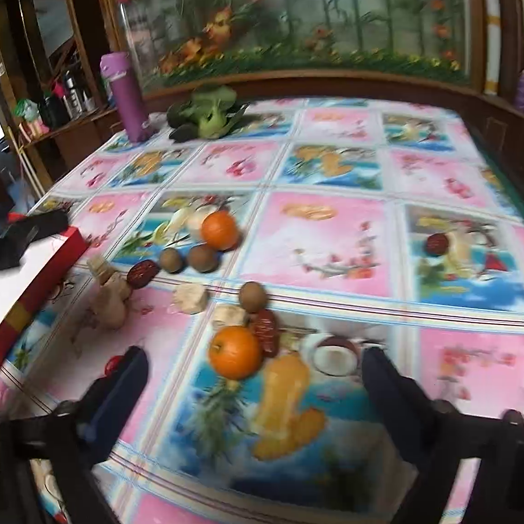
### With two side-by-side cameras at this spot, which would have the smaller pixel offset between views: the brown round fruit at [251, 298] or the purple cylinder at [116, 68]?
The purple cylinder.

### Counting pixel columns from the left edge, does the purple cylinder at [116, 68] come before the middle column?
Yes.

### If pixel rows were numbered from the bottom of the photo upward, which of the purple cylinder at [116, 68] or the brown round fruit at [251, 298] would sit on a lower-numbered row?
The brown round fruit.

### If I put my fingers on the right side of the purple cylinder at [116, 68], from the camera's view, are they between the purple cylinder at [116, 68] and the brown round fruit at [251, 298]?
Yes.

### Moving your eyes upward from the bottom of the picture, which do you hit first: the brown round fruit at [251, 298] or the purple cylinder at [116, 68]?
The brown round fruit.

